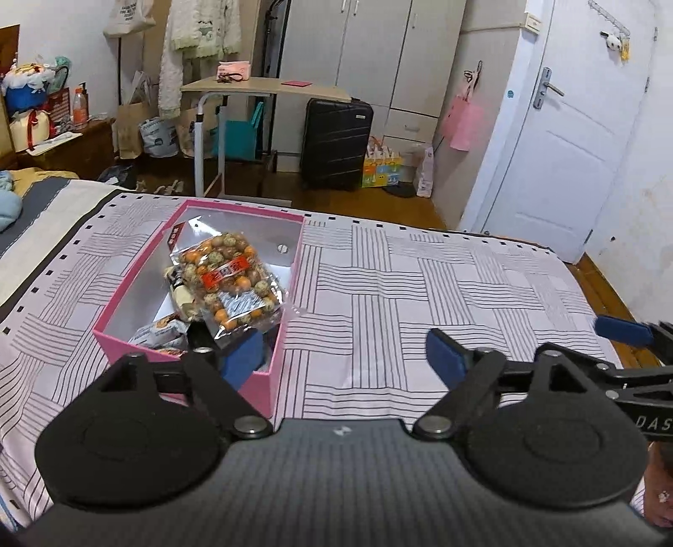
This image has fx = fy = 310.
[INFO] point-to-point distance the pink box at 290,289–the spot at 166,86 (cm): 133.0
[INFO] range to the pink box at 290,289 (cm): 35.9
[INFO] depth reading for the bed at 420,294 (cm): 53.3
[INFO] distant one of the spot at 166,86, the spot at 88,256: spot at 166,86
